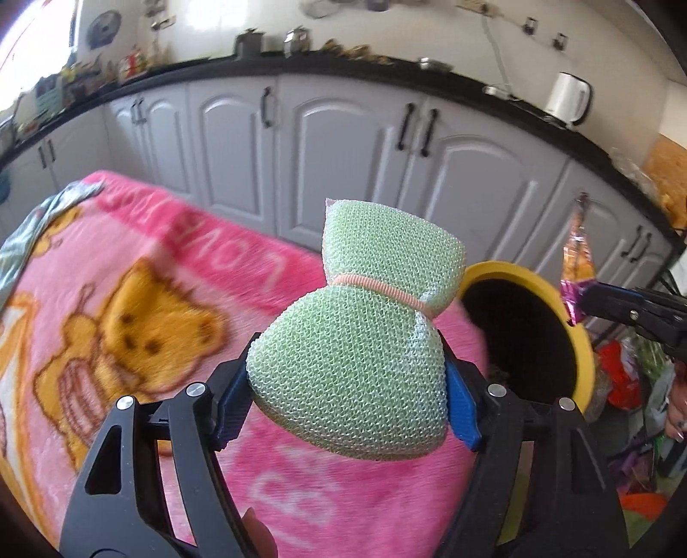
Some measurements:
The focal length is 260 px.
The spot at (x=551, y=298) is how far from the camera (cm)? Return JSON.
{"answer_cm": 34.1}
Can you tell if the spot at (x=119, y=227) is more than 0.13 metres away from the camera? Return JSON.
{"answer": true}
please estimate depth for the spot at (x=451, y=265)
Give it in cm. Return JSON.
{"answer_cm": 11.7}
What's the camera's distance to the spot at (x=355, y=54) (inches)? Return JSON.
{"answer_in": 29.1}
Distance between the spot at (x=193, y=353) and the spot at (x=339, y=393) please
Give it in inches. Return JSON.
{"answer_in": 5.8}
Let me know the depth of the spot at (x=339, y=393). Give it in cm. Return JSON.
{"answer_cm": 7.8}
